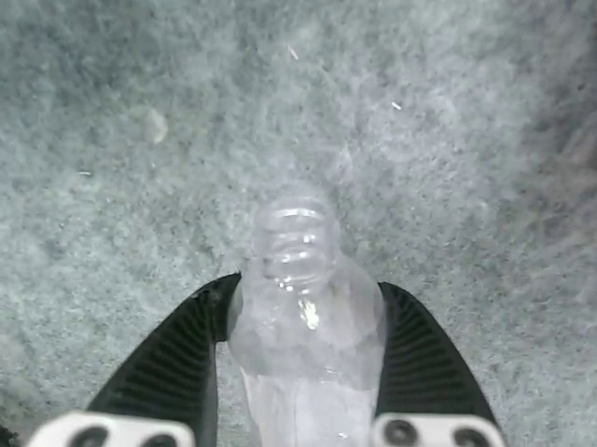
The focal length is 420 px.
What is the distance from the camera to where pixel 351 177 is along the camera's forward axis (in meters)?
0.13

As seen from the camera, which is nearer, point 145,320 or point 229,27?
point 229,27

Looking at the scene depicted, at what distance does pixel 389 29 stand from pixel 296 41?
2.6 centimetres

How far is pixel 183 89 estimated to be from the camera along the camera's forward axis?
0.397 feet

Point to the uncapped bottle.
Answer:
[303, 317]

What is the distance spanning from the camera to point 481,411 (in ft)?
0.27

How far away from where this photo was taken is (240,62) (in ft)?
0.39

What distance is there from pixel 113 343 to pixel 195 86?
106mm

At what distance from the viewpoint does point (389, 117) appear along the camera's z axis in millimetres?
125

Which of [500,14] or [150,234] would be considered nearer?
[500,14]

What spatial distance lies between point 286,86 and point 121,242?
0.08 metres

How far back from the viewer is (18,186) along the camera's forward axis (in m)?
0.14

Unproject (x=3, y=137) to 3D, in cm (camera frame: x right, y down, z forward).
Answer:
(-9.3, -2.7, 12.8)

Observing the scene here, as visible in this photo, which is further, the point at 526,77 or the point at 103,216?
the point at 103,216

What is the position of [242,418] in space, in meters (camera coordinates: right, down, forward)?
(-0.028, 0.084, 0.182)

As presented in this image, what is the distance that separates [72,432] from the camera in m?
0.07

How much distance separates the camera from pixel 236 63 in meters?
0.12
